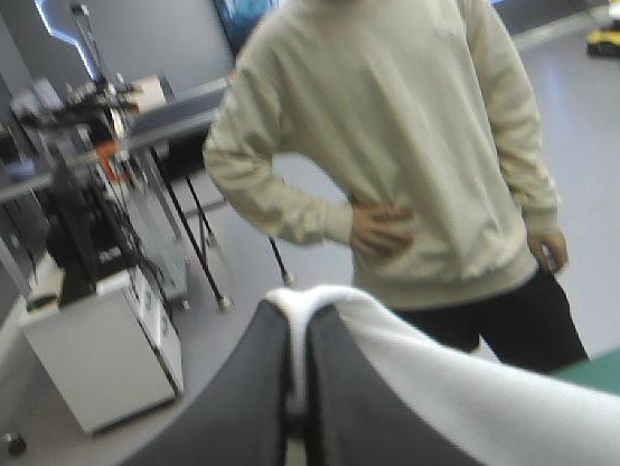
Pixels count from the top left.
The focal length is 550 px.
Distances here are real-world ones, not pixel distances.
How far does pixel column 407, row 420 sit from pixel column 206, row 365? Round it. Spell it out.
two hundred fifty-four centimetres

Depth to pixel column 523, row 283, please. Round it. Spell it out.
one hundred three centimetres

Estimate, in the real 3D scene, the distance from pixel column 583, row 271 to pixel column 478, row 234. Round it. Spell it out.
one hundred forty-seven centimetres

